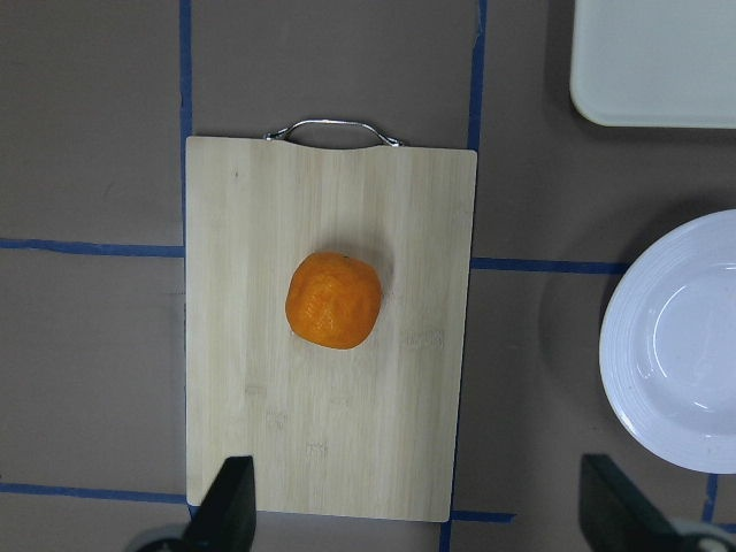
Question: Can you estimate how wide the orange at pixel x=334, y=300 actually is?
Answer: Looks like 2.8 inches.

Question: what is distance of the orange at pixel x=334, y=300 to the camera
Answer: The camera is 15.3 inches from the orange at pixel x=334, y=300.

